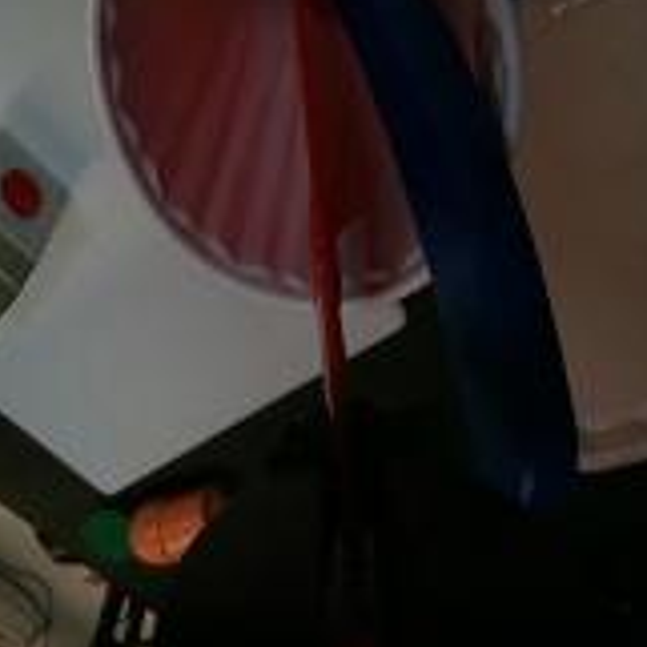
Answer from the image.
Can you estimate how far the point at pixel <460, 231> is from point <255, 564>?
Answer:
Roughly 8.6 cm.
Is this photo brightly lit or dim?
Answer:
The photo is dim, with much of the lower part in deep shadow.
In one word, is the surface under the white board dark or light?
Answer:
Dark
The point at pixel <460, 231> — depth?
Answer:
Roughly 14.6 cm.
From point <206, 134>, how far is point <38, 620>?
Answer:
Roughly 268.8 cm.
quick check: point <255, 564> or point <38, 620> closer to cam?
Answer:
Point <255, 564>.
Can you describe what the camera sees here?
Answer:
A round container with a ridged, reddish inside is at the top, with a thin red strip and a wide, curved dark blue object in front of it. A flat white board lies below it on a dark surface, with a small orange and green object near the board's lower edge. Part of a brownish-pink object is visible on the right.
